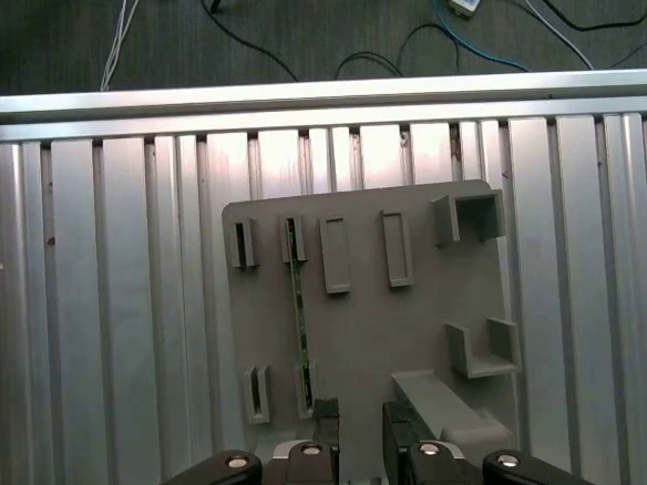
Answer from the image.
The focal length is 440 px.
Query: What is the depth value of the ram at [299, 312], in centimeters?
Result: 32.1 cm
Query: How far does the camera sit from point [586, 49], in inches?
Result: 48.5 in
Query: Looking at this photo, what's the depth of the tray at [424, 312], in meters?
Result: 0.330 m
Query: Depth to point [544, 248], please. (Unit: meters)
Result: 0.342 m
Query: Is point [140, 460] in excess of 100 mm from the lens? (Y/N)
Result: Y
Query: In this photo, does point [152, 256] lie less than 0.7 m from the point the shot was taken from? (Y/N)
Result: Y
